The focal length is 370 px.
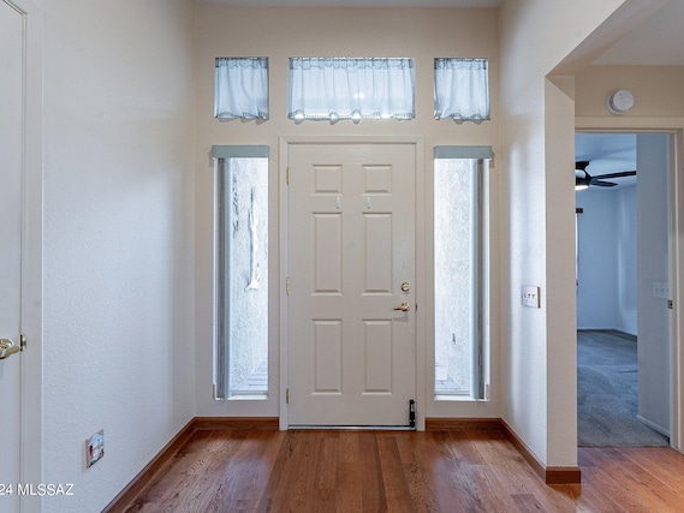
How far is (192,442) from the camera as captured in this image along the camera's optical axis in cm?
263

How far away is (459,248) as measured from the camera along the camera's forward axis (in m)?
2.86

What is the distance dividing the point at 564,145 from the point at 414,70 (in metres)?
1.31

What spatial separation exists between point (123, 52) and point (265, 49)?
1.15m

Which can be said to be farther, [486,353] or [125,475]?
[486,353]

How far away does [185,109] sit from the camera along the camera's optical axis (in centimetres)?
271

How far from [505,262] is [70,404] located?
104 inches

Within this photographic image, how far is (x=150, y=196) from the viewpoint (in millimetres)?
2244

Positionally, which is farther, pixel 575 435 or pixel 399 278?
pixel 399 278

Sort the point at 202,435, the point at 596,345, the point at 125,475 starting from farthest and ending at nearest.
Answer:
the point at 596,345
the point at 202,435
the point at 125,475

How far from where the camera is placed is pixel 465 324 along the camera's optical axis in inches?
113

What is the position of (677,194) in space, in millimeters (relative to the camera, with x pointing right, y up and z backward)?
(2280, 425, -2460)

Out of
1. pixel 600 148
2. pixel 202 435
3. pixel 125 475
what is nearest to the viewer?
pixel 125 475

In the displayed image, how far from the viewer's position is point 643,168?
291cm

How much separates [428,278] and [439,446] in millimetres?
1164

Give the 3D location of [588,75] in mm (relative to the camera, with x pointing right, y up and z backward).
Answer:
(1697, 1249, -2510)

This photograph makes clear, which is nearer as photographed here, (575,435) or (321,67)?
(575,435)

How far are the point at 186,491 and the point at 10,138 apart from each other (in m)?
1.87

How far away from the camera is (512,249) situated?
2544 millimetres

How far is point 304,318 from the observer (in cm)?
281

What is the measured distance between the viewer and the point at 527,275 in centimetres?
232

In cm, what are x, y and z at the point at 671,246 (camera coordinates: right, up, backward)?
(228, 7, -251)

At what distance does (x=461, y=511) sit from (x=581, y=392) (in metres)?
2.43
